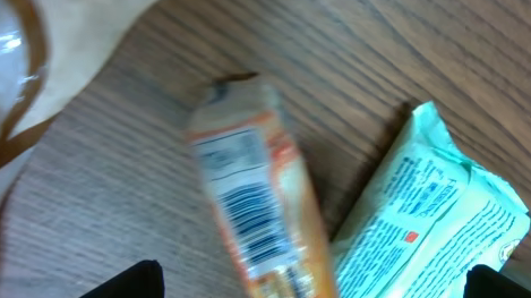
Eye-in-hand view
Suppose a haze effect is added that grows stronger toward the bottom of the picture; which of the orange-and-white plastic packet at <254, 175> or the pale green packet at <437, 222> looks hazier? The pale green packet.
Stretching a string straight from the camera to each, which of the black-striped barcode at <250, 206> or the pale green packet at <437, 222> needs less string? The black-striped barcode.
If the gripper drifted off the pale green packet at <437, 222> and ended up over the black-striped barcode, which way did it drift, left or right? Left.
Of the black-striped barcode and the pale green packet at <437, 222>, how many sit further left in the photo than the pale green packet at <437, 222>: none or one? One.
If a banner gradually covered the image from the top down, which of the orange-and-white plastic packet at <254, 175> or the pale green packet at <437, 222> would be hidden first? The orange-and-white plastic packet.
